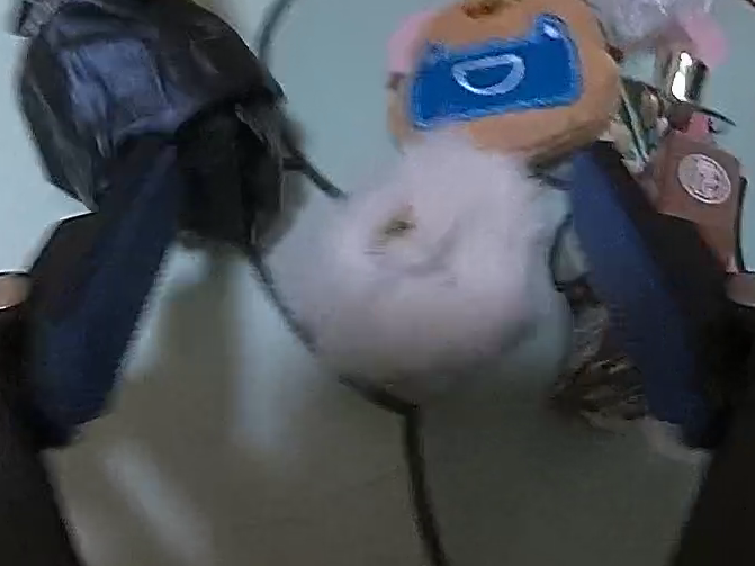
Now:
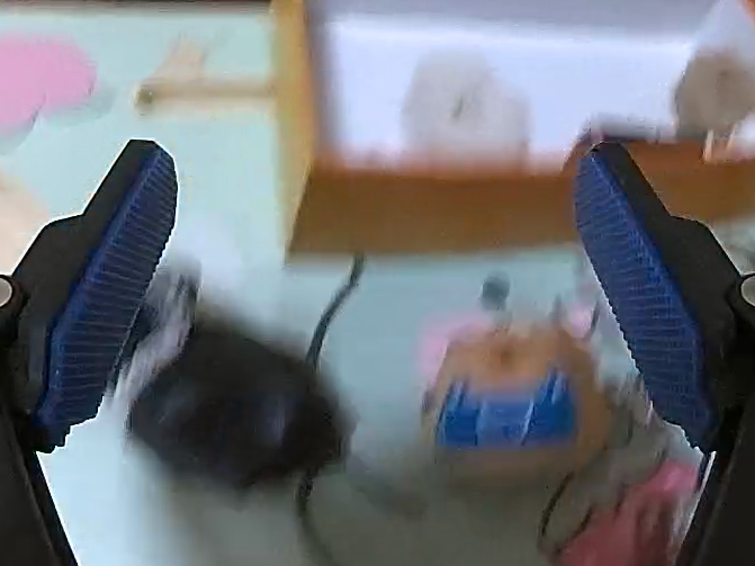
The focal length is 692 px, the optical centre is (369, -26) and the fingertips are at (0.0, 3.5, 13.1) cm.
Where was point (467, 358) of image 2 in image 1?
[442, 24]
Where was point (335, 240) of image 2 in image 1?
out of view
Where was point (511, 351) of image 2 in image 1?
[493, 6]
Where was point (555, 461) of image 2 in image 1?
[556, 119]
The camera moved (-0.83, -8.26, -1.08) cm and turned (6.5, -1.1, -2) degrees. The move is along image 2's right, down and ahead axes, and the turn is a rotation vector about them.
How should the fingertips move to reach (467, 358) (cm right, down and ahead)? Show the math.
In image 1: (442, 24)
Lens distortion: too large to triangulate
Estimated depth ≈ 18.2 cm
Right of the camera ≈ 2.9 cm
Down from the camera ≈ 11.5 cm
Offset = (right, down, depth) − fingertips = (2.9, 11.5, 18.2) − (0.0, 3.5, 13.1) = (2.9, 8.0, 5.1) cm
Is that point where the fingertips would close? no
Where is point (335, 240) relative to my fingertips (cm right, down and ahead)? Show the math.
In image 1: out of view, so can't triangulate
Estimated depth ≈ 21.0 cm
Right of the camera ≈ -1.1 cm
Down from the camera ≈ 8.5 cm
Offset = (right, down, depth) − fingertips = (-1.1, 8.5, 21.0) − (0.0, 3.5, 13.1) = (-1.1, 5.0, 7.9) cm
Is that point where the fingertips would close? no
